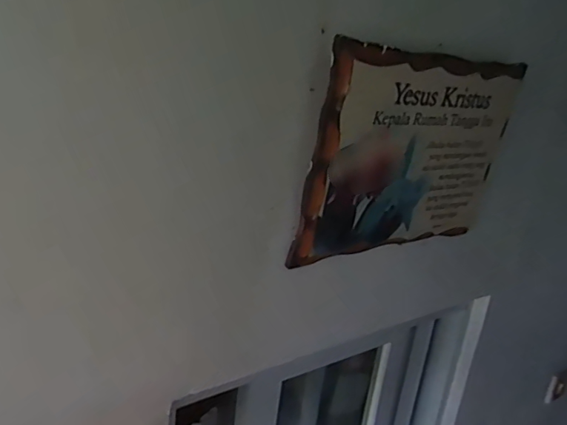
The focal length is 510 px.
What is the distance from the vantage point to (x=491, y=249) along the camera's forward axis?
1.143m

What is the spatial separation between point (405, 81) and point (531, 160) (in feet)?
1.188

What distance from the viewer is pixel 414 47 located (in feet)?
2.193

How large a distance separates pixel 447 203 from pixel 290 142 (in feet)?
0.977

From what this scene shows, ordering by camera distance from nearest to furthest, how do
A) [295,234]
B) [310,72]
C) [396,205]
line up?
[310,72] → [295,234] → [396,205]

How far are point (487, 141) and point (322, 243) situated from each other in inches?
12.57

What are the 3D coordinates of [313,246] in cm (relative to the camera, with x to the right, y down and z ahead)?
(3.4, 3.7, 56.3)

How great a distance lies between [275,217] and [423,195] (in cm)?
21.2

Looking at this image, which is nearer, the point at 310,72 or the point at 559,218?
the point at 310,72

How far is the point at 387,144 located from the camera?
0.532 meters

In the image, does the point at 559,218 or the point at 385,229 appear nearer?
the point at 385,229

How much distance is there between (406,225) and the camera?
648 millimetres

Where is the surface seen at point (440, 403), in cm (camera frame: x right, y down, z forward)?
(35.0, 42.6, 113.5)

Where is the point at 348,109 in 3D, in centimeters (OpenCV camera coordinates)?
(6.3, -10.0, 49.4)

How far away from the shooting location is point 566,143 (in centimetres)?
70.9

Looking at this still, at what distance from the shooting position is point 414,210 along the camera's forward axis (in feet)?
2.115

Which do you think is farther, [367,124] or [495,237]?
[495,237]

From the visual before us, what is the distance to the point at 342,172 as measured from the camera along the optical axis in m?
0.528

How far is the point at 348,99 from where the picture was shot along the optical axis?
489 millimetres

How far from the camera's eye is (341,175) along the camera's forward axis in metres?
0.530

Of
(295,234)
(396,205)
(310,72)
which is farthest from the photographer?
(396,205)

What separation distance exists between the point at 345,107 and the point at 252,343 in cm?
28.5

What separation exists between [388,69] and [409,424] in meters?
0.868
